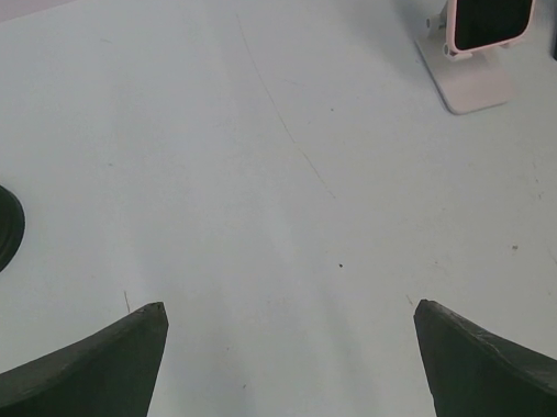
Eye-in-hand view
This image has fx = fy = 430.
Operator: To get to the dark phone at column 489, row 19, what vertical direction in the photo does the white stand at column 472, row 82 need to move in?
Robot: up
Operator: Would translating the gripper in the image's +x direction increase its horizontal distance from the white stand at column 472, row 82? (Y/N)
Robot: N
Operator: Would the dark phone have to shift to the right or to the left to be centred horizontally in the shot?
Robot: left
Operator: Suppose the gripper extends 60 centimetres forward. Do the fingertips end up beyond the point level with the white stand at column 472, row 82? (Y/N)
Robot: Y
